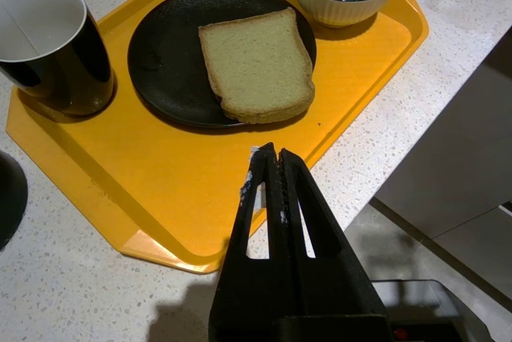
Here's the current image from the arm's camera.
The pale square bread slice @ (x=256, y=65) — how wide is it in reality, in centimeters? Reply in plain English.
The real-world width of the pale square bread slice @ (x=256, y=65) is close to 10.3 cm.
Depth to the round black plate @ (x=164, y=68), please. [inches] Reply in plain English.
The depth of the round black plate @ (x=164, y=68) is 14.2 in.
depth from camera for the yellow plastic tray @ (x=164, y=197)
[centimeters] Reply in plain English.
The yellow plastic tray @ (x=164, y=197) lies at roughly 30.8 cm from the camera.
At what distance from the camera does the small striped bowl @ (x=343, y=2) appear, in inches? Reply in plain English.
The small striped bowl @ (x=343, y=2) is at a depth of 13.1 in.
